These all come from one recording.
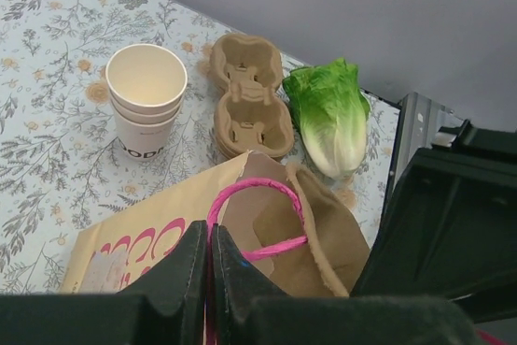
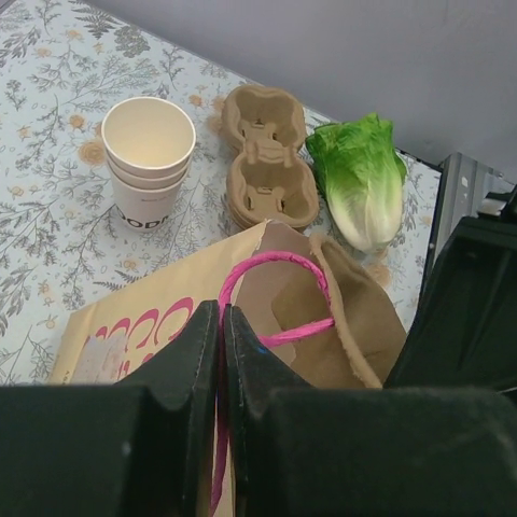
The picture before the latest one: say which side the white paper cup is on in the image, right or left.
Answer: Left
